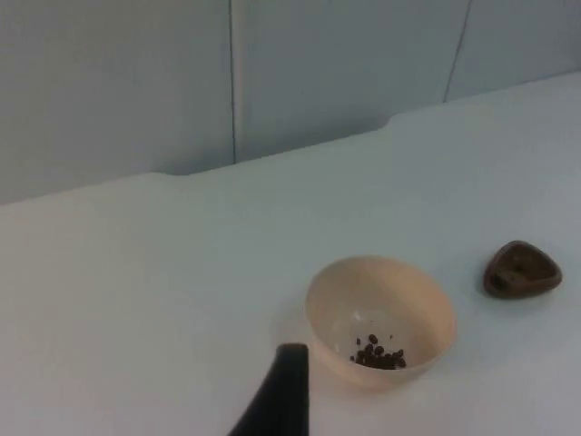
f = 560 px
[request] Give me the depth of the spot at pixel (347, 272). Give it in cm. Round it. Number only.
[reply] 59
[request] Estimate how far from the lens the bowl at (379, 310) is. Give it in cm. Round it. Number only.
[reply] 61
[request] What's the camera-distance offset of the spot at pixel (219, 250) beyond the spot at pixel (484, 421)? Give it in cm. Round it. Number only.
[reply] 16
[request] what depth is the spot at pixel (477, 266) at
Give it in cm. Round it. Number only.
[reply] 69
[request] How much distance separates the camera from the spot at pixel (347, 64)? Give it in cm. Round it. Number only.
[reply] 84
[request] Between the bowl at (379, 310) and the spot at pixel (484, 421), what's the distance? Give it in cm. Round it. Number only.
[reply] 15
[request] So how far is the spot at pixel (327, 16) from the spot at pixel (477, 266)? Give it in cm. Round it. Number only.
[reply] 39
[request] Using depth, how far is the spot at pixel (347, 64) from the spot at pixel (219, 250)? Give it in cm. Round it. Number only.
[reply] 36
